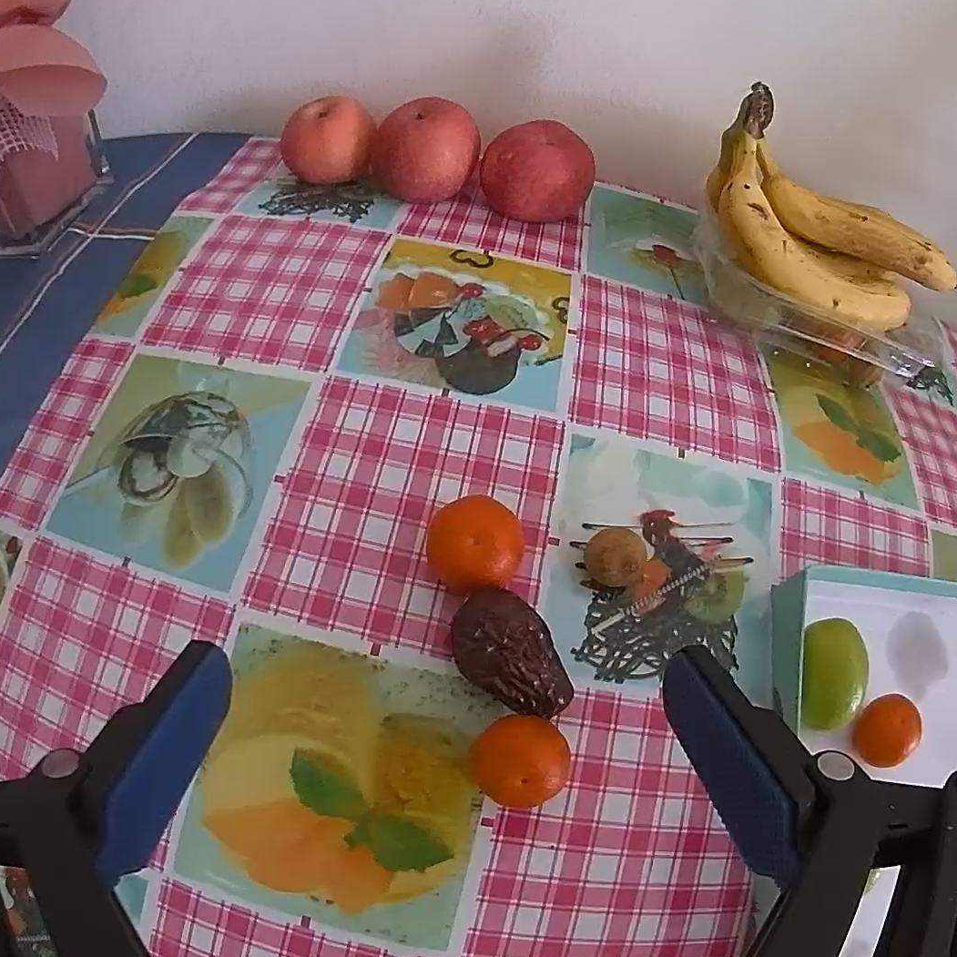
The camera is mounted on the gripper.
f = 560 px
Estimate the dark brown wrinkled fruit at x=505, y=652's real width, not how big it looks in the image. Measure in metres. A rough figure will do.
0.03 metres

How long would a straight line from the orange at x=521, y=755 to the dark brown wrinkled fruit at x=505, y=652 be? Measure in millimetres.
38 millimetres

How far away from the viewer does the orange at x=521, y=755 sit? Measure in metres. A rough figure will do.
0.18 metres

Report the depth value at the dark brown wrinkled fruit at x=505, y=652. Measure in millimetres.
194 millimetres

